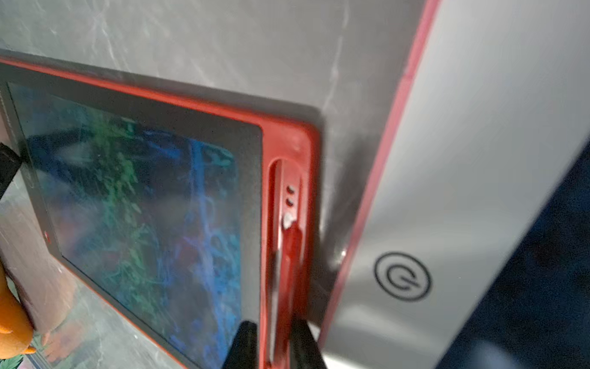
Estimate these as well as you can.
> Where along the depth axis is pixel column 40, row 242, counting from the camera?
The depth is 21.5 cm.
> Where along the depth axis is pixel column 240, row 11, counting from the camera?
The depth is 7.2 cm.
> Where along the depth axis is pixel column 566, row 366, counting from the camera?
The depth is 6.9 cm.
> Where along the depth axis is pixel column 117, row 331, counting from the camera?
The depth is 19.5 cm.
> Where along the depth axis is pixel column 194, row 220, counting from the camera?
The depth is 10.5 cm.
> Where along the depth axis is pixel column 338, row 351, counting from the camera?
The depth is 9.8 cm.
